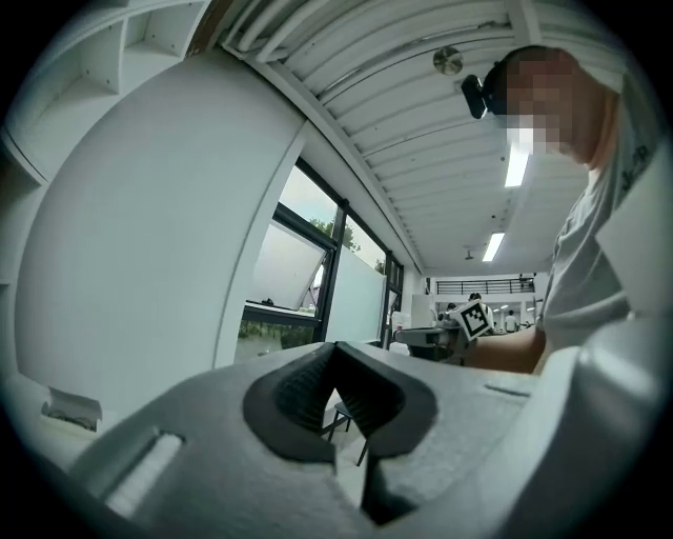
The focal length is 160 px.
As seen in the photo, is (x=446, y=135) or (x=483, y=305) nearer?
(x=483, y=305)

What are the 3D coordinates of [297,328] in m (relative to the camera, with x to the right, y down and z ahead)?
(-0.404, 0.618, 1.505)

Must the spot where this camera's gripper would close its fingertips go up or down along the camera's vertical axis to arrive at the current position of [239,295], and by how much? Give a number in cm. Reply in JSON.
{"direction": "down", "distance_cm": 8.6}

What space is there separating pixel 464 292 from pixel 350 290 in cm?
557.9

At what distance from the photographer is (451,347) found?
0.829 feet

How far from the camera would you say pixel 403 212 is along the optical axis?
244.7cm

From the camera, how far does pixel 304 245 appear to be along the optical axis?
1.620 meters

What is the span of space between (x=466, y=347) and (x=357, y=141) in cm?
196.1

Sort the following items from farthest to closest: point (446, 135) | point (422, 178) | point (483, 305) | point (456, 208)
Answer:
point (456, 208)
point (422, 178)
point (446, 135)
point (483, 305)

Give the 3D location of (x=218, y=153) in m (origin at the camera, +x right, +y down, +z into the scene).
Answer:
(-0.640, -0.614, 0.622)

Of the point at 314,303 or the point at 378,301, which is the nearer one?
the point at 314,303

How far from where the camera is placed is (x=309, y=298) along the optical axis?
65.57 inches

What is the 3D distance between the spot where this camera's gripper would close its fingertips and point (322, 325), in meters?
1.523

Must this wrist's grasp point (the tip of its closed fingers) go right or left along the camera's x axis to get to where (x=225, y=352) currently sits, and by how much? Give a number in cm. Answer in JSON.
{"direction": "left", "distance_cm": 54.9}

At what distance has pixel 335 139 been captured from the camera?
1280 mm

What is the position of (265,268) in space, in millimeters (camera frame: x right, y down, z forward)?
(-610, 14, 1279)

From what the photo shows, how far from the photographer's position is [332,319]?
69.61 inches

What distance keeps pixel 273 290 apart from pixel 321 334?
0.635 meters

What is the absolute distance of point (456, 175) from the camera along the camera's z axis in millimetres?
1535

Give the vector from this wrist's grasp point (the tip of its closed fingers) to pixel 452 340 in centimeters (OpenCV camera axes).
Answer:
(21.9, 9.1, 14.7)

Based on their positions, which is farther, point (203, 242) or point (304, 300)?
point (304, 300)

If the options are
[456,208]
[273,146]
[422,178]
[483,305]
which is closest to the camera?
[483,305]

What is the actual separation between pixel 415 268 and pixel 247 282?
13.676ft

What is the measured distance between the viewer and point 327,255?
1771 millimetres

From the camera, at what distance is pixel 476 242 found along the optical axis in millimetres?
2700

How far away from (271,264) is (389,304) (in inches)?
107.18

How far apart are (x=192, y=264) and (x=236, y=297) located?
254 mm
